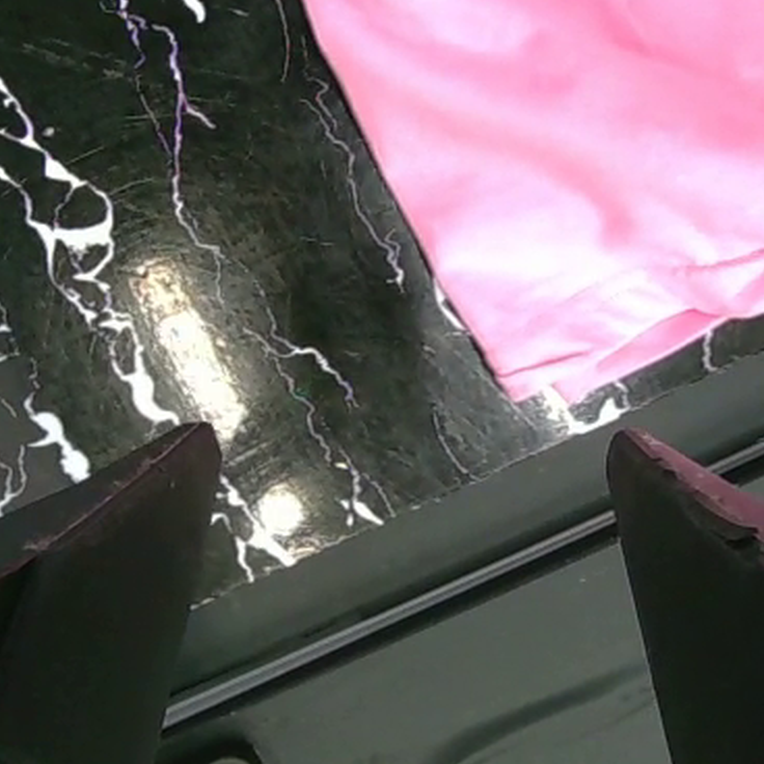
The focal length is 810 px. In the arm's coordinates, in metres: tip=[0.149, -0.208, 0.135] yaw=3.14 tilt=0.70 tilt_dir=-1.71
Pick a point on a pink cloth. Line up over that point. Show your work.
Pink cloth: pixel (634, 67)
Going straight down, the gripper lands at: (373, 344)
Error right in the image ≈ 0.079 m
Error up in the image ≈ 0.089 m
Image right, in the arm's axes = (cos(yaw), sin(yaw)) = (cos(3.14), sin(3.14)) = (-1.000, 0.002)
Image up, in the arm's axes = (-sin(yaw), cos(yaw)) = (-0.002, -1.000)
Move = error right × image right + error up × image up = 0.079 × (-1.000, 0.002) + 0.089 × (-0.002, -1.000) = (-0.079, -0.089) m
Goal = tip + move = (0.149, -0.208) + (-0.079, -0.089) = (0.070, -0.297) m
Length of the move = √((-0.079)² + (-0.089)²) = 0.119 m
Already lined up (within 0.02 m)? 0.119 ≥ 0.02, so no
